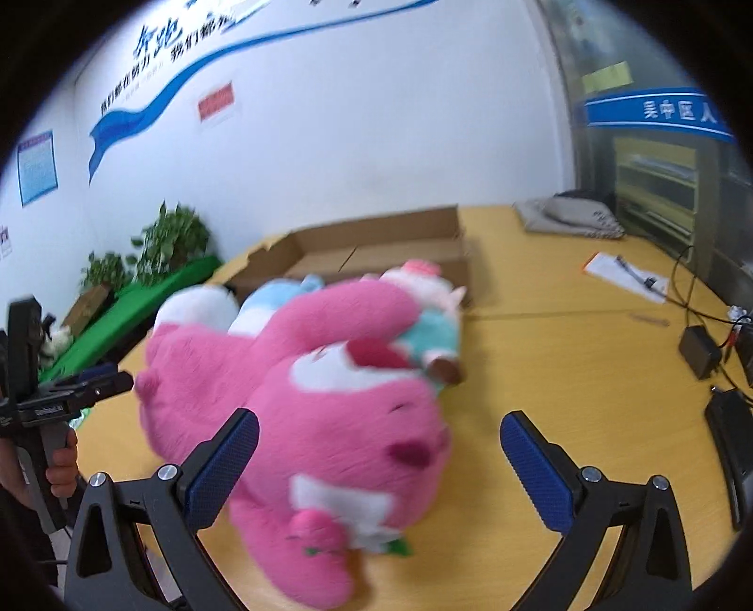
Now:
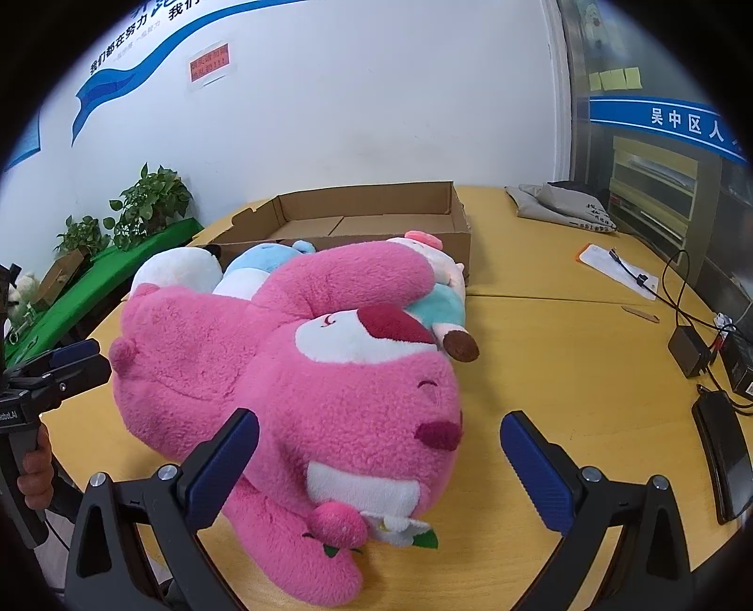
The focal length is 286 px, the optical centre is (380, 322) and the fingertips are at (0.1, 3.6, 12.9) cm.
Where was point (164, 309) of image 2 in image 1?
[182, 346]
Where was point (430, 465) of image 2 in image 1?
[404, 479]
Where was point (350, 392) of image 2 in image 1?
[331, 415]
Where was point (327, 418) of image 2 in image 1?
[310, 437]
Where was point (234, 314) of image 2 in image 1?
[242, 350]
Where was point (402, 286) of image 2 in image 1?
[384, 321]
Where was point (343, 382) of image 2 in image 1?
[326, 407]
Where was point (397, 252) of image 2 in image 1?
[381, 290]
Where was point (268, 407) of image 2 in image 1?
[266, 428]
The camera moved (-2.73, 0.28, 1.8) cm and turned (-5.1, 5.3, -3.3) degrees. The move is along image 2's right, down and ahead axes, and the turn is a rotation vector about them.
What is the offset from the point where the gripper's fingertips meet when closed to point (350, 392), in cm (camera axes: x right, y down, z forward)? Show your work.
In image 1: (331, 415)
Lens distortion: small
With the camera's turn undone = (331, 415) rotated by (5.1, -5.3, 3.3) degrees = (300, 386)
Shift in x = 300 - 350 = -50 px
Pixels from centre = 300 - 380 = -80 px
Depth = (focal length · move right - pixels from centre · move ahead) / shift = (286 · (-2.73) - (-80) · 1.8) / (-50) = (-780.78 - (-144)) / (-50) = -636.78 / (-50) = 12.7 cm
Right of the camera = (x - centre x) · depth / focal length = (350 - 380) · 12.7 / 286 = -1.3 cm
Down from the camera = (y - centre y) · depth / focal length = (392 - 322) · 12.7 / 286 = 3.1 cm
Offset = (right, down, depth) - fingertips = (-1.3, 3.1, 12.7) - (0.1, 3.6, 12.9) = (-1.4, -0.5, -0.2) cm
Between the fingers? yes
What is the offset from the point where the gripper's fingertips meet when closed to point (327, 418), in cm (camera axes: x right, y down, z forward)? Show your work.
In image 1: (310, 437)
Lens distortion: too large to triangulate
Estimated depth ≈ 11.7 cm
Right of the camera ≈ -2.3 cm
Down from the camera ≈ 4.1 cm
Offset = (right, down, depth) - fingertips = (-2.3, 4.1, 11.7) - (0.1, 3.6, 12.9) = (-2.4, 0.5, -1.2) cm
Between the fingers? maybe
